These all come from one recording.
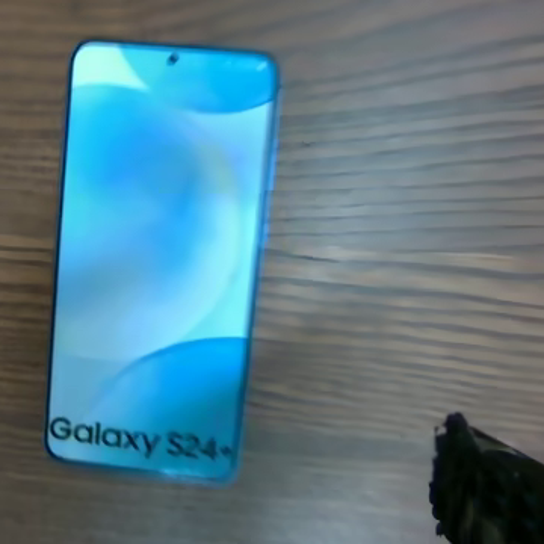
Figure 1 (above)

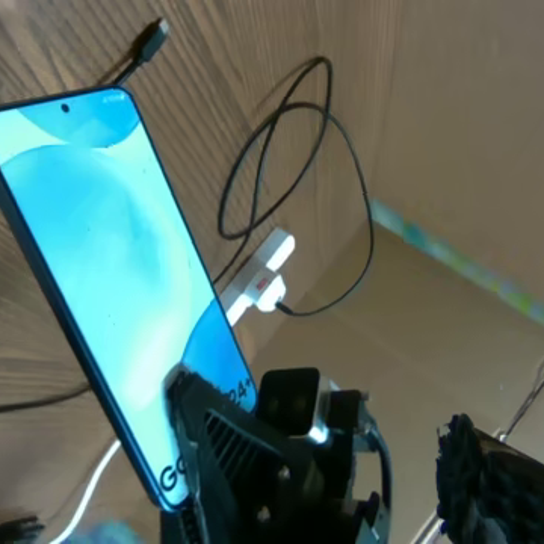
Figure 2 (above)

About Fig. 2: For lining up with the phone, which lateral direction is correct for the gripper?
left

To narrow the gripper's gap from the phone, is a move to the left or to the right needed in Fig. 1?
left

